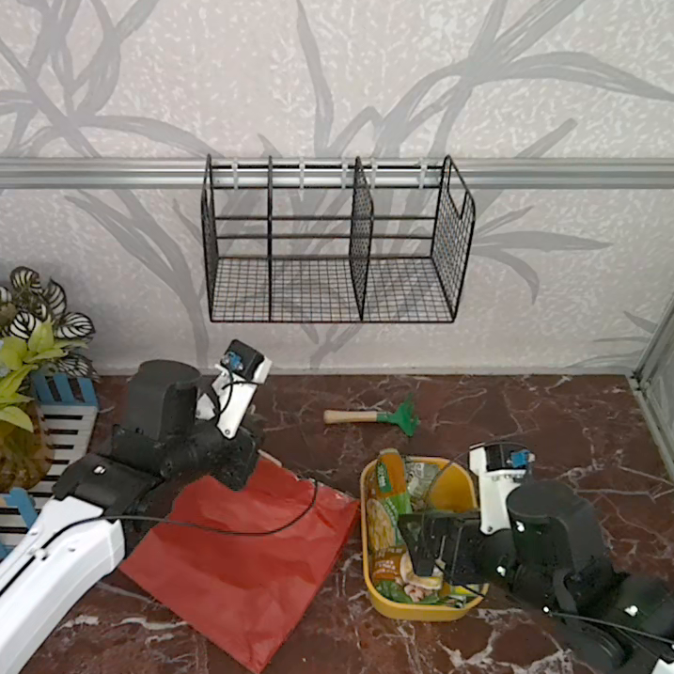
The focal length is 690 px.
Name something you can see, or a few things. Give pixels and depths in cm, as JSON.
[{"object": "black wire basket", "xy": [285, 240], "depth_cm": 106.2}]
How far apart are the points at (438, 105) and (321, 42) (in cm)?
18.0
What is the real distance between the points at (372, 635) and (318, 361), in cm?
52.8
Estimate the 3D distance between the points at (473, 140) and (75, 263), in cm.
62.7
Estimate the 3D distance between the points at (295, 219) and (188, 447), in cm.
52.6
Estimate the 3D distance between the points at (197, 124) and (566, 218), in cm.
56.5
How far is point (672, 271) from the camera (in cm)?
112.0
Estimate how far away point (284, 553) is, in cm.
89.2
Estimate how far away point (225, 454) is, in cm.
71.3
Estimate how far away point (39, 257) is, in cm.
109.0
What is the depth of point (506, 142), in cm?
95.8
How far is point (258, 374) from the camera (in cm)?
70.6
